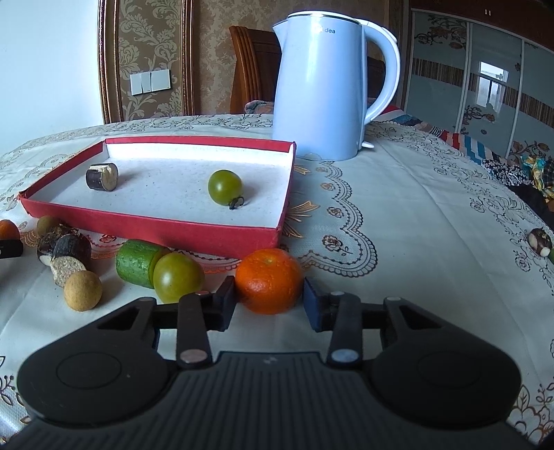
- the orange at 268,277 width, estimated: 4 cm
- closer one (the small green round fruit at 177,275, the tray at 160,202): The small green round fruit
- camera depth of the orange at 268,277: 13 cm
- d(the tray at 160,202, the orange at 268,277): 18 cm
